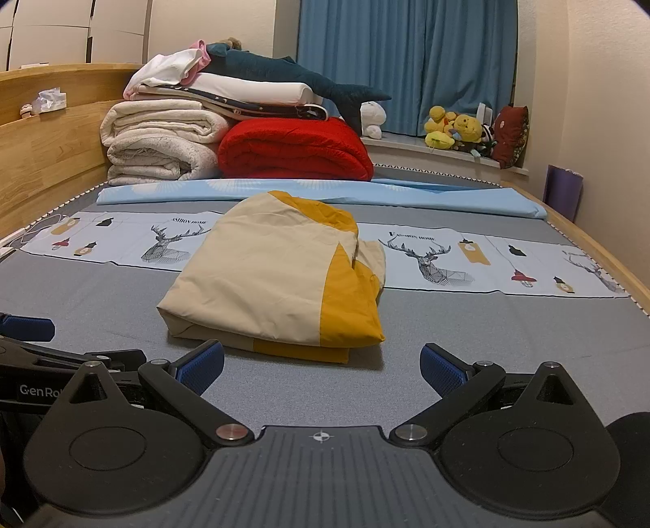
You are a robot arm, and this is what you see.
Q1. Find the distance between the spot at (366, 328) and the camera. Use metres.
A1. About 0.361m from the camera.

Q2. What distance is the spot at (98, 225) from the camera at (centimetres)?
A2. That's 74.1cm.

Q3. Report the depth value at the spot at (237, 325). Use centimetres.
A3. 36.8cm, roughly.

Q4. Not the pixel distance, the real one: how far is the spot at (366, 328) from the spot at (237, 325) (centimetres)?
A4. Approximately 16.0cm.

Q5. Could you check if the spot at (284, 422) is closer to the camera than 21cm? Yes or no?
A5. no

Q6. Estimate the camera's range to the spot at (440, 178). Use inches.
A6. I'd estimate 55.4in.

